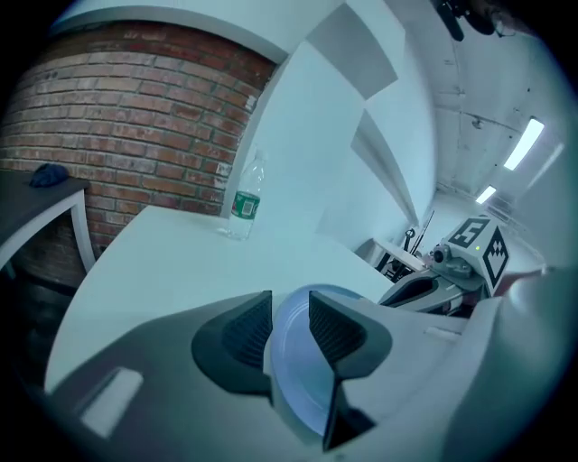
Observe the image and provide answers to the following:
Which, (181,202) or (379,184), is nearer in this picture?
(181,202)

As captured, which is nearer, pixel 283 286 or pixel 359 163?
pixel 283 286

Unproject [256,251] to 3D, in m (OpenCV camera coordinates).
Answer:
(-0.085, 0.060, 0.331)

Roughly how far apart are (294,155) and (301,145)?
0.045m

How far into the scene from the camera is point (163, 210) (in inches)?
11.92

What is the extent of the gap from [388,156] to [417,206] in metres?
1.964

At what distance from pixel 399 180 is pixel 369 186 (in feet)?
1.803

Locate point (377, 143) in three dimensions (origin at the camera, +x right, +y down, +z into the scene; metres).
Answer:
(0.631, -0.615, 0.811)

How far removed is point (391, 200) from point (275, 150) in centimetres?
173.2

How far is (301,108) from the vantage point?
1.249 ft

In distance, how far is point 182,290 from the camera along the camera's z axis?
15.5cm

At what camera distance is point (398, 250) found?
1497mm

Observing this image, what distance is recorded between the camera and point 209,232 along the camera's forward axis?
0.318m

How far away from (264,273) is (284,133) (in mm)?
429

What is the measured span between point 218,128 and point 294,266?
58.3 cm

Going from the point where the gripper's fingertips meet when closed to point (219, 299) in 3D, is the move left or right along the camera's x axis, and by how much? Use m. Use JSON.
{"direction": "left", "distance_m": 0.113}

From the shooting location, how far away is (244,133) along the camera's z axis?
0.488 m

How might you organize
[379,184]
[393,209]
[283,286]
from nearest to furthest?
[283,286] < [379,184] < [393,209]

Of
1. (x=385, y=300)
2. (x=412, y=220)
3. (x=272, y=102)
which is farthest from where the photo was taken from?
(x=412, y=220)

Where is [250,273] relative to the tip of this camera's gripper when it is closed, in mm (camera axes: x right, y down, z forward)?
(-86, 37, 141)

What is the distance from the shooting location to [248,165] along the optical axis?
297mm

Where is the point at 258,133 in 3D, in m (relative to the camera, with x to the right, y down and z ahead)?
(-0.099, -0.291, 0.364)

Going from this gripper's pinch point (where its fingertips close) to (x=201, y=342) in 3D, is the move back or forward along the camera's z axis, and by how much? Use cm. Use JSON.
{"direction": "back", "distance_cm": 7.1}

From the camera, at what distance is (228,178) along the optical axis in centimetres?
54.5

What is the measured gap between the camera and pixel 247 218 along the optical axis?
1.061ft

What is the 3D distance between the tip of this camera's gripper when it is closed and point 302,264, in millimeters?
248

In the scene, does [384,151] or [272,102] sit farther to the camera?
[384,151]
